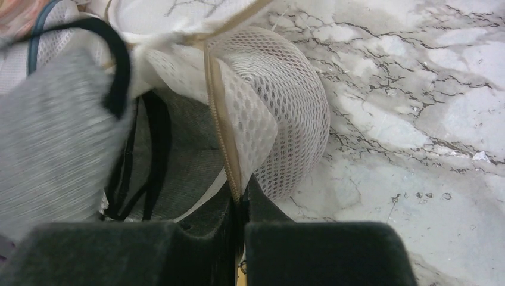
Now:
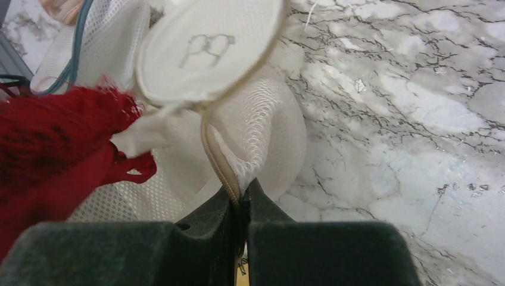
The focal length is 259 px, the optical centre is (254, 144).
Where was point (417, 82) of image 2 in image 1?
[371, 103]
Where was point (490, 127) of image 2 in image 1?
[433, 143]
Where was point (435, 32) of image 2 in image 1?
[385, 56]
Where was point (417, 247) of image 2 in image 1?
hidden
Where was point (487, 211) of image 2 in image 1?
[431, 215]
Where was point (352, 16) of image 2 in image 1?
[311, 38]
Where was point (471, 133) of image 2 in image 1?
[418, 149]
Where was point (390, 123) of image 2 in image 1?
[350, 141]
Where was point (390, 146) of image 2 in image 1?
[351, 161]
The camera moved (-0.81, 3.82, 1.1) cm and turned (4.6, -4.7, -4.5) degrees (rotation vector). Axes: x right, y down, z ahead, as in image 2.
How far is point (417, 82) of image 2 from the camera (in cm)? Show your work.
Same point in image 1: (371, 103)
Lens distortion: small
With the camera's turn undone = (371, 103) rotated by (-4.6, 4.7, 4.5) degrees = (399, 133)
Parallax in y = 133 - 82 = 51 px
Pixels from centre = 133 - 144 = -11 px
Depth = (focal length * move down - pixels from centre * move ahead) / parallax = (259 * 3.82 - (-11) * 1.1) / 51 = (989.38 - (-12.1)) / 51 = 1001.48 / 51 = 19.6 cm
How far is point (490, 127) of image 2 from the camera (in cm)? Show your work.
Same point in image 1: (433, 143)
Lens distortion: small
With the camera's turn undone = (433, 143) rotated by (-4.6, 4.7, 4.5) degrees = (466, 180)
Parallax in y = 180 - 127 = 53 px
Pixels from centre = 180 - 144 = 36 px
Depth = (focal length * move down - pixels from centre * move ahead) / parallax = (259 * 3.82 - 36 * 1.1) / 53 = (989.38 - 39.6) / 53 = 949.78 / 53 = 17.9 cm
